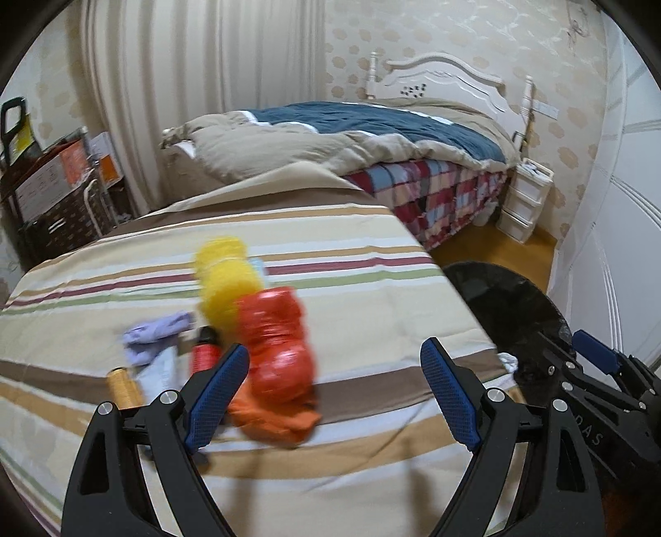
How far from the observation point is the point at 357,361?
0.173m

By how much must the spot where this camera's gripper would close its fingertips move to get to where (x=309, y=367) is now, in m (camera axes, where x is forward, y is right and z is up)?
(0.011, -0.013, -0.018)

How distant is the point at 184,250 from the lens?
0.267 metres

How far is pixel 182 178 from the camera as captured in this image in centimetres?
115.3

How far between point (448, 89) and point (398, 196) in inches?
72.04

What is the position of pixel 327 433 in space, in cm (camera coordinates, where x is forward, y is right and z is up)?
(13.5, -0.3, -9.6)

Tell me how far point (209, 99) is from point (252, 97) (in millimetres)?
384

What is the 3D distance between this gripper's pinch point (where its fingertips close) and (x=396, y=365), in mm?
68

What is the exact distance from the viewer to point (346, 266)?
25.0 cm

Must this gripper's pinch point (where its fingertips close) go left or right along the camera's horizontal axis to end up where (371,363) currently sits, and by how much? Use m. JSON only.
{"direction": "right", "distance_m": 0.028}

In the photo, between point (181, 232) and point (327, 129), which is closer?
point (181, 232)

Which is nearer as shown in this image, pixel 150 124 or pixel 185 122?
pixel 150 124

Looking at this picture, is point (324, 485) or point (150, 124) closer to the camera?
point (324, 485)

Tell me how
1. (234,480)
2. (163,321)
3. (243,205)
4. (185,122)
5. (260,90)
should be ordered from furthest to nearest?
(260,90) > (185,122) > (243,205) > (163,321) > (234,480)

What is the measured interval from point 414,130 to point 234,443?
31.43 inches

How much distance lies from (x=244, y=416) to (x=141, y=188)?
1.975 m

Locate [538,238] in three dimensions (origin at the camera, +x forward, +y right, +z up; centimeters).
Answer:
(153.6, 166.9, 31.2)

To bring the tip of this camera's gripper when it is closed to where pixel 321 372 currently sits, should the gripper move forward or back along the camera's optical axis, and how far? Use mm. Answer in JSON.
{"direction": "forward", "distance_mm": 36}

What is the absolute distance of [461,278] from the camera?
378 mm

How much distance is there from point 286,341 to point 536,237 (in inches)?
87.97

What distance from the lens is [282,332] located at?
151 millimetres

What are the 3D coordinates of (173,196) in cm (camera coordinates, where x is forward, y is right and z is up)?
(155.3, -117.6, 60.0)

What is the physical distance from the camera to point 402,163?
0.589 meters

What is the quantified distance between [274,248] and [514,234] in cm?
185.4

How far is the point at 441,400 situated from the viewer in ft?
0.284

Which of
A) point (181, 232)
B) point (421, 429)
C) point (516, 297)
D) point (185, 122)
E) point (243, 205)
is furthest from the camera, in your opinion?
point (185, 122)

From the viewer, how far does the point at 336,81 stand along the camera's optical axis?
201.5cm
